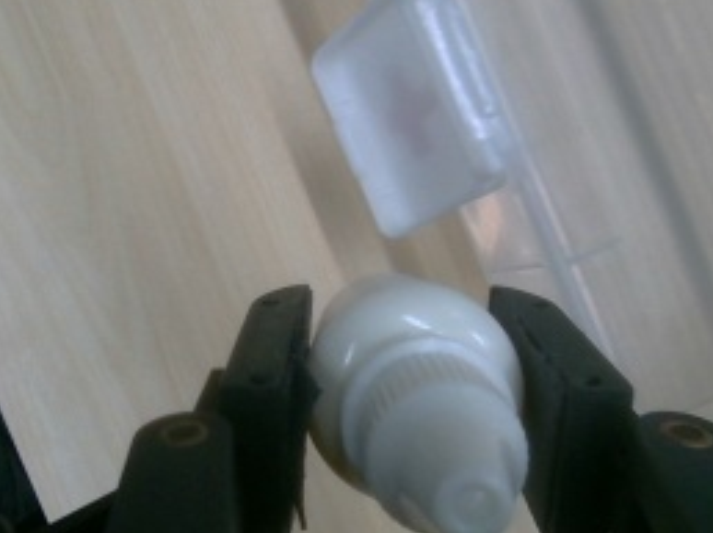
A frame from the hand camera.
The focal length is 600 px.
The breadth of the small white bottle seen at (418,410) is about 2.8 cm.
